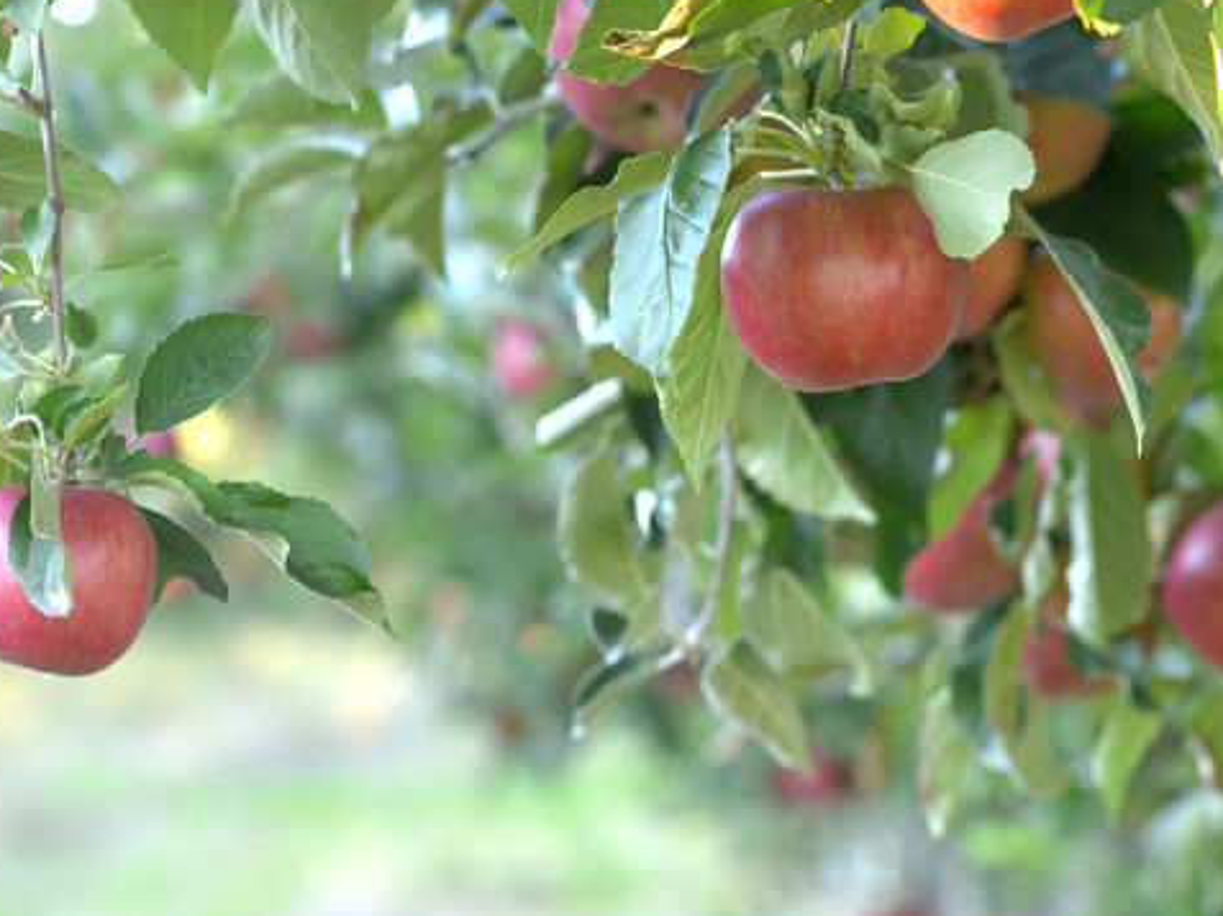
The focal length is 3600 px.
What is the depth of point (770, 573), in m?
1.490
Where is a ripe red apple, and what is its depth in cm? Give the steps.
Location: (839, 283)
Opposite edges: (721, 260), (965, 314)
Span in pixels = sqrt((965 - 721)^2 + (314 - 260)^2) = 250 px
Physical span ≈ 7.8 cm
Depth = focal length * physical span / span in pixels = 3600 * 7.8 / 250 = 112.3 cm
